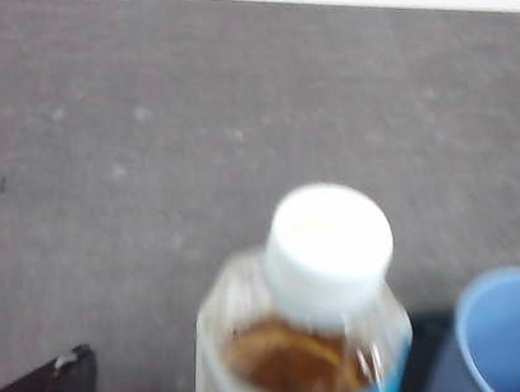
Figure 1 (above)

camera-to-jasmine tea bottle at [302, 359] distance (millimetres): 149
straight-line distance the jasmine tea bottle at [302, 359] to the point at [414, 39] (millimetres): 555
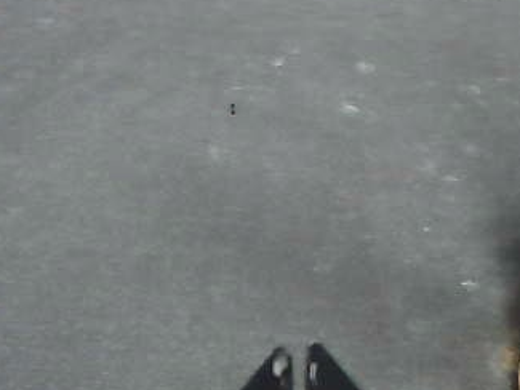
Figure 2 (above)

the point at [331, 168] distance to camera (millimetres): 411
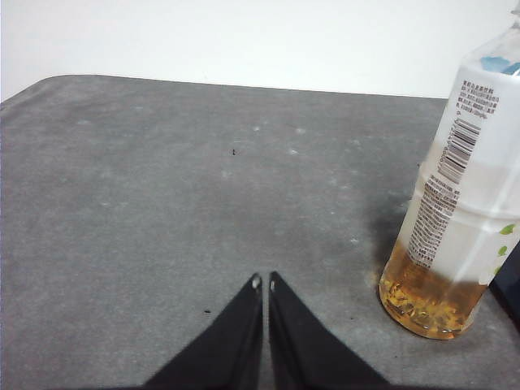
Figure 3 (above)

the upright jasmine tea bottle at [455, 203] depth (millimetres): 199
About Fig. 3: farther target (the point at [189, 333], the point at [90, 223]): point at [90, 223]
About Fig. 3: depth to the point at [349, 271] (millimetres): 301
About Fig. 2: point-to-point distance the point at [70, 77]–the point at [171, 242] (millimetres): 197
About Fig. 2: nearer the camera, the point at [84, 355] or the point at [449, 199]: point at [84, 355]
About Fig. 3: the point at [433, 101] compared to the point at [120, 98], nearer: point at [120, 98]
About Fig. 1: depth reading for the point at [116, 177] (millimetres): 447
